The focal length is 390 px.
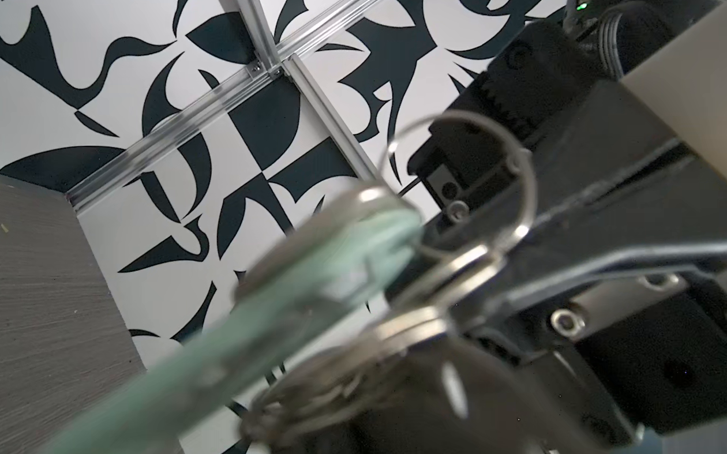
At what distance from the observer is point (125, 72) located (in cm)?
49.0

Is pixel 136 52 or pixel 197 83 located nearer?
pixel 136 52

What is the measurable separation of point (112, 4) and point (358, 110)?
0.40 metres

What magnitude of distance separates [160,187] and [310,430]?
2.254 ft

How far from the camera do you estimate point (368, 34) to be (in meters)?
0.70

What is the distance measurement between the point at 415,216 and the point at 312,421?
4.0cm

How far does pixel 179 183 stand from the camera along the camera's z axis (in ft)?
2.15

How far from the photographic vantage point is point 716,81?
0.351 ft

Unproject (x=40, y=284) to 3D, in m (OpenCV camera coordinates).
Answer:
(-0.398, 0.067, 0.431)

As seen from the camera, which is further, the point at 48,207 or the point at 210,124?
the point at 210,124

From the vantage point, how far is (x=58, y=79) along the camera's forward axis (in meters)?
0.43

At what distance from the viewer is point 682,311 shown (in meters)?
0.11

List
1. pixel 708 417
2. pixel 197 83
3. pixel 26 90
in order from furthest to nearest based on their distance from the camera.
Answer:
pixel 197 83 > pixel 26 90 > pixel 708 417

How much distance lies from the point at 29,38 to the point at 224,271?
40.5 cm

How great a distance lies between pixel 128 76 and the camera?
50.0 cm

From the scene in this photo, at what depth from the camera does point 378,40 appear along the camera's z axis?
0.70m

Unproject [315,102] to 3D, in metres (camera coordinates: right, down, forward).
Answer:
(-0.086, -0.206, 0.659)

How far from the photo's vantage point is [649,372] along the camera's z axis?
4.60 inches

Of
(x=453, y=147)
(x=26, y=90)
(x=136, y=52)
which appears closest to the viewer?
(x=453, y=147)

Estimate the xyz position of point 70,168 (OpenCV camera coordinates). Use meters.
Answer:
(-0.485, -0.090, 0.571)

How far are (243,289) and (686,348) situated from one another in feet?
0.36

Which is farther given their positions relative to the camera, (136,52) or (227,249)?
(227,249)

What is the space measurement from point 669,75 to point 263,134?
0.63 m
